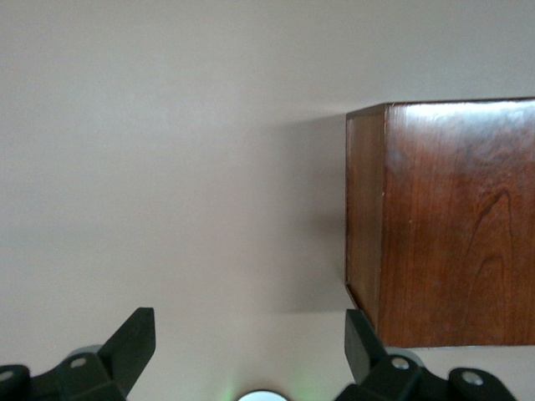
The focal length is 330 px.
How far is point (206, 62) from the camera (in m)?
0.59
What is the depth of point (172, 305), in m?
0.69
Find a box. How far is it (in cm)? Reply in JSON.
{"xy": [450, 217], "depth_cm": 42.8}
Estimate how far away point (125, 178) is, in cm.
63.5
